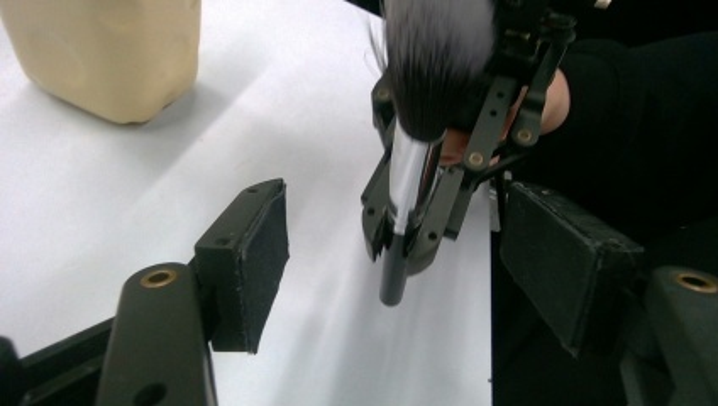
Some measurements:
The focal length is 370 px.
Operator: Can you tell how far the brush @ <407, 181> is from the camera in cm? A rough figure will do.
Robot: 11 centimetres
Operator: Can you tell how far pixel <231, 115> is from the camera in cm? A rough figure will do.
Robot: 28 centimetres
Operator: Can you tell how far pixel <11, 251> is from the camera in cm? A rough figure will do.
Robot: 18 centimetres
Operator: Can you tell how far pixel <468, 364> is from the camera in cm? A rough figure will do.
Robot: 23 centimetres
